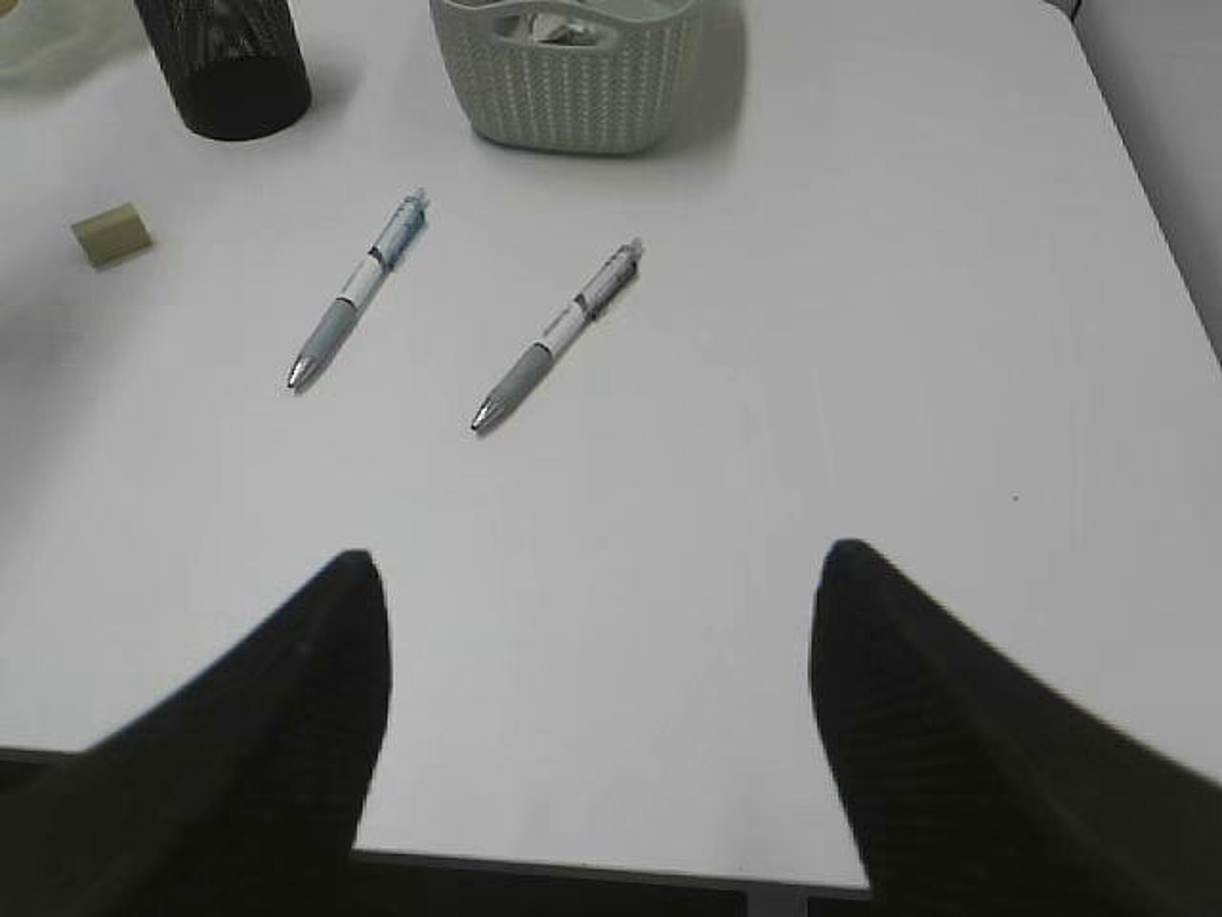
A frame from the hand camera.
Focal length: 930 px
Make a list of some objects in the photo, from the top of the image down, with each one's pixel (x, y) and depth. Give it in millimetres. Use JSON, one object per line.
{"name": "black cup", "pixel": [233, 69], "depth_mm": 525}
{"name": "gray plastic basket", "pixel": [621, 96], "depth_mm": 507}
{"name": "small olive green block", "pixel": [105, 237], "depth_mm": 481}
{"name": "gray pen", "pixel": [342, 316], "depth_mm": 456}
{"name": "gray pen", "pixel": [539, 358], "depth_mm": 442}

